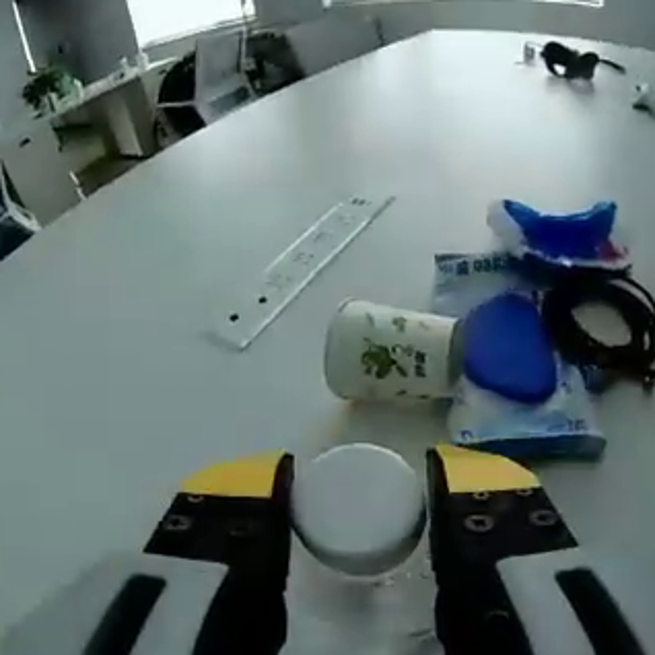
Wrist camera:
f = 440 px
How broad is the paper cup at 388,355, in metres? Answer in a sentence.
Edge to edge, the paper cup at 388,355 spans 0.062 m.
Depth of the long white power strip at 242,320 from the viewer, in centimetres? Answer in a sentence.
The long white power strip at 242,320 lies at roughly 41.1 cm from the camera.
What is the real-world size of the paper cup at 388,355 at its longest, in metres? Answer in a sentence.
A ruler laid along the paper cup at 388,355 would read about 0.087 m.
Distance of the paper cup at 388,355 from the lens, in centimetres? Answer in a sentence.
The distance from the camera to the paper cup at 388,355 is 27.2 cm.
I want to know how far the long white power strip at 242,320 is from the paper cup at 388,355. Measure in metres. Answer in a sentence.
From the long white power strip at 242,320 to the paper cup at 388,355 it is 0.188 m.
